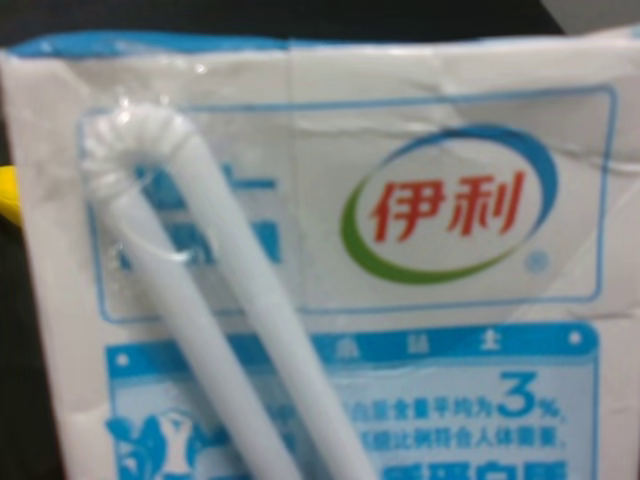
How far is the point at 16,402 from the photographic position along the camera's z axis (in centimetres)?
30.2

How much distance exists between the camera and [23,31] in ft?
1.232

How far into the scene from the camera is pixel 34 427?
301 millimetres

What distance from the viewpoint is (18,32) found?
1.228 feet

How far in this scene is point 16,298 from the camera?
319 mm

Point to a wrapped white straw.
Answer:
[189, 300]

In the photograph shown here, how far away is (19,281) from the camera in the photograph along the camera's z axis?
0.323 metres

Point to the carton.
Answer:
[401, 300]
